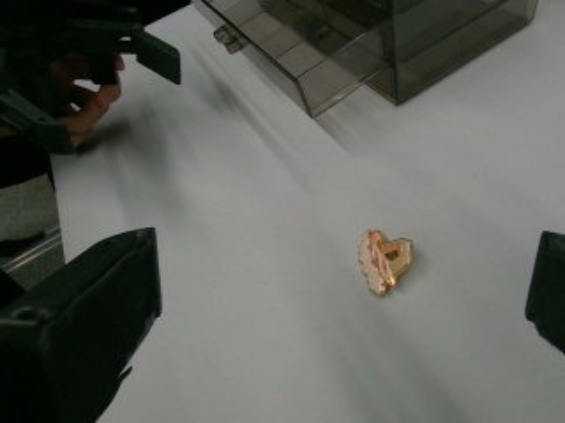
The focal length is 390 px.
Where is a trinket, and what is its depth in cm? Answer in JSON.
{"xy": [384, 259], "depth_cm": 20.5}
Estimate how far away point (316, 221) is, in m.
0.24
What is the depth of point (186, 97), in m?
0.36
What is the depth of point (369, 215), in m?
0.23
